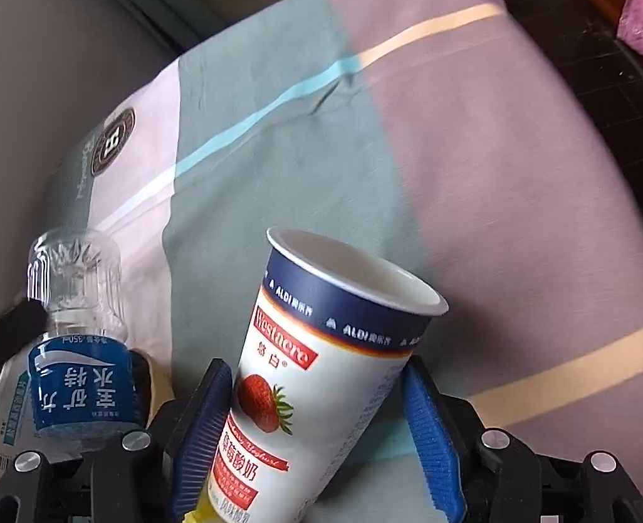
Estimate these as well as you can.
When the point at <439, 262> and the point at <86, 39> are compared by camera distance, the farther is the point at <86, 39>.
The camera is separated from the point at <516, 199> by 15 cm.
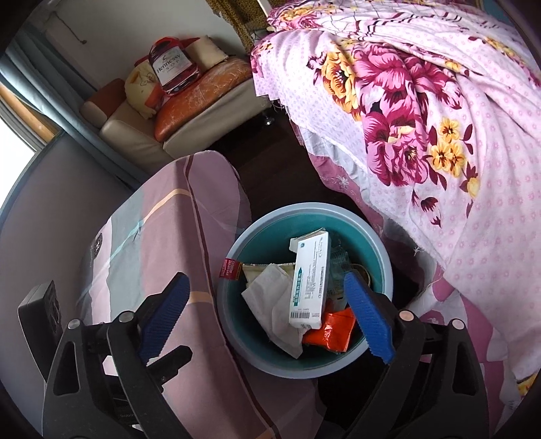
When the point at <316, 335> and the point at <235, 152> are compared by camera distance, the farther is the point at <235, 152>.
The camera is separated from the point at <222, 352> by 21 cm.
